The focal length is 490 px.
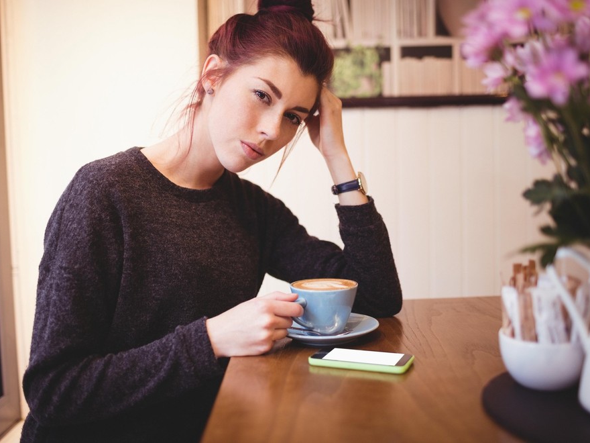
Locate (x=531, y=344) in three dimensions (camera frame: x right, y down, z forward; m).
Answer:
(0.25, 0.13, 0.53)

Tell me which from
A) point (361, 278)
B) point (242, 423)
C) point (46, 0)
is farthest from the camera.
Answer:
point (46, 0)

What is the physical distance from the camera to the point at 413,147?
1923 mm

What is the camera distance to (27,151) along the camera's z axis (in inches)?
70.5

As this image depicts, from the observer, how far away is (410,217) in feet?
6.40

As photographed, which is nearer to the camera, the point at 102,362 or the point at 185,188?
the point at 102,362

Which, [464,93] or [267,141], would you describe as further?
[464,93]

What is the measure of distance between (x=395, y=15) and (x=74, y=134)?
1.28 metres

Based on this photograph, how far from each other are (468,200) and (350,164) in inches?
36.0

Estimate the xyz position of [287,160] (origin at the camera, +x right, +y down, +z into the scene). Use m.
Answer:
(-0.03, -0.23, 1.91)

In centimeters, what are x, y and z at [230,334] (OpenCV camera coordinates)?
(-10, 17, 74)

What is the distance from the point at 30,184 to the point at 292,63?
1247 mm

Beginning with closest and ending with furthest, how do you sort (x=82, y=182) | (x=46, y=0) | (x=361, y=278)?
(x=82, y=182)
(x=361, y=278)
(x=46, y=0)

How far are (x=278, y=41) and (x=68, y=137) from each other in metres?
1.09

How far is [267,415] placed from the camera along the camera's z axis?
52cm

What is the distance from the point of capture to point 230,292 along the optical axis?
1052mm

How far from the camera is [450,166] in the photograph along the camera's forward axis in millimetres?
1934

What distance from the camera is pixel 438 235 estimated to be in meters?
1.96

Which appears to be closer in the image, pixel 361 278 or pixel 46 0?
pixel 361 278

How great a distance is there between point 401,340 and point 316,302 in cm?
17

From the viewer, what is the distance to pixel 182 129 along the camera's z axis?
1141mm

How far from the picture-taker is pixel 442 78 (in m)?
1.90

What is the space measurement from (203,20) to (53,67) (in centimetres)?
56
